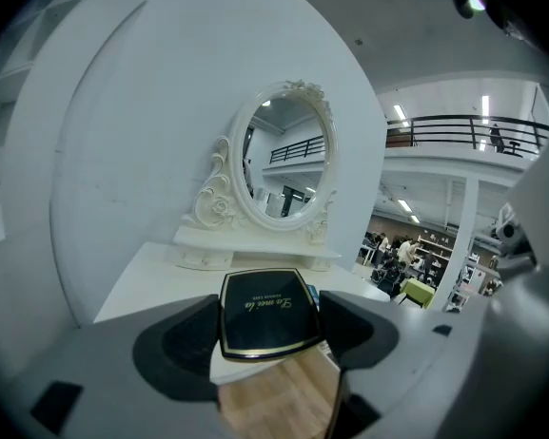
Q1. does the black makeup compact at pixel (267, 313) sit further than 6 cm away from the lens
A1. Yes.

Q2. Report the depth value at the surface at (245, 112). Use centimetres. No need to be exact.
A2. Approx. 45 cm.

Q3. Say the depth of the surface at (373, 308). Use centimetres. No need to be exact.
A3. Approx. 6 cm.

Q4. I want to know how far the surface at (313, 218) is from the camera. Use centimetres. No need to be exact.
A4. Approx. 71 cm.

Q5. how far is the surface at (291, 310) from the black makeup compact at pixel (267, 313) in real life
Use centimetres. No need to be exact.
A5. Approx. 2 cm.

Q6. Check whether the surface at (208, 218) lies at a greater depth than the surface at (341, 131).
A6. No.

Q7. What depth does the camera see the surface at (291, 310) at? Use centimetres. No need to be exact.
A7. Approx. 9 cm.

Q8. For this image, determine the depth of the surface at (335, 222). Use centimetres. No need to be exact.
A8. Approx. 82 cm.

